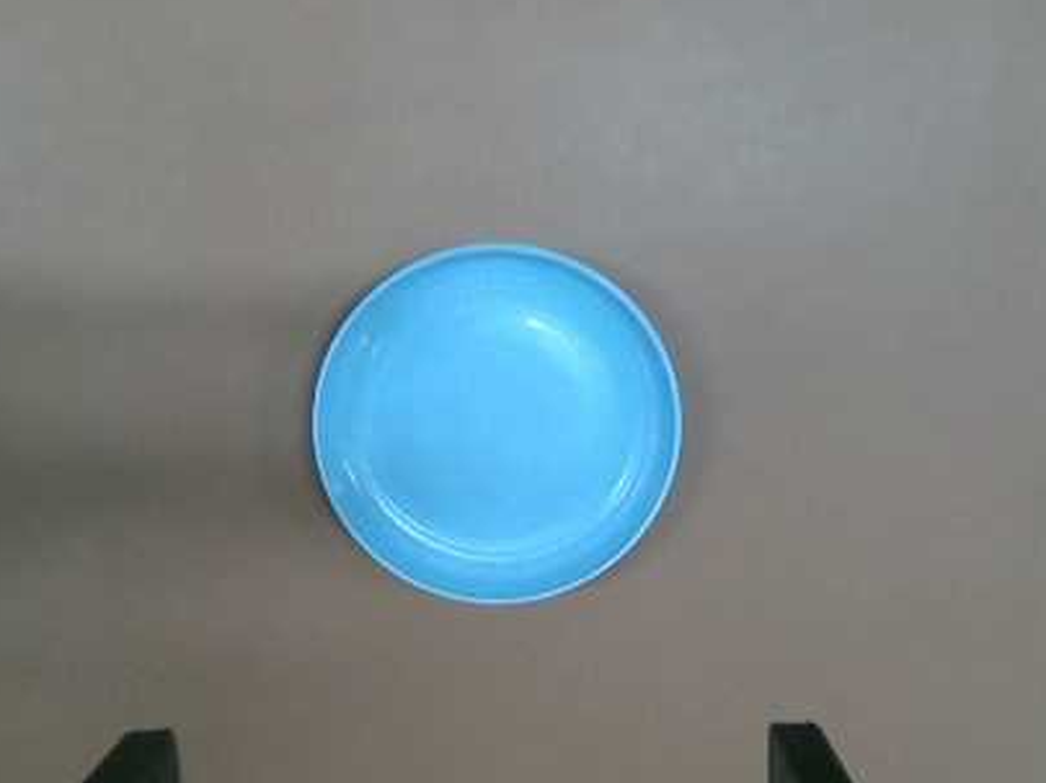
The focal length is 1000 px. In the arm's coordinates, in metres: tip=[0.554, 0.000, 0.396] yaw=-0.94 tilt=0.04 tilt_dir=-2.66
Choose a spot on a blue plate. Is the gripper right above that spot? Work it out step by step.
Blue plate: at (499, 399)
Where the gripper would land: (520, 371)
Gap right in the picture: about -0.012 m
Gap up in the picture: about -0.015 m
Picture right, in the arm's axes = (cos(yaw), sin(yaw)) = (cos(-0.94), sin(-0.94)) = (0.590, -0.808)
Picture up, in the arm's axes = (-sin(yaw), cos(yaw)) = (0.808, 0.590)
Move = gap right * picture right + gap up * picture up = -0.012 * (0.590, -0.808) + (-0.015) * (0.808, 0.590) = (-0.019, 0.001) m
Target = tip + move = (0.554, 0.000) + (-0.019, 0.001) = (0.535, 0.001) m
Distance to move = sqrt((-0.019)^2 + 0.001^2) = 0.019 m
Lined up (within 0.02 m)? 0.019 < 0.02, so yes
